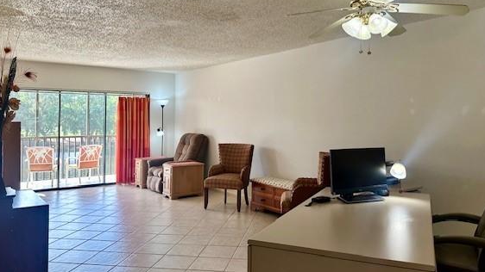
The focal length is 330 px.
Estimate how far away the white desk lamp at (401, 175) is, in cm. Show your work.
Endpoints: (393, 162), (418, 192)
Physical size ≈ 35.9 cm
Size in pixels = sqrt((418 - 393)^2 + (192 - 162)^2) = 39 px
Distance = focal length * physical size / size in pixels = 330 * 35.9 / 39 = 303.8 cm
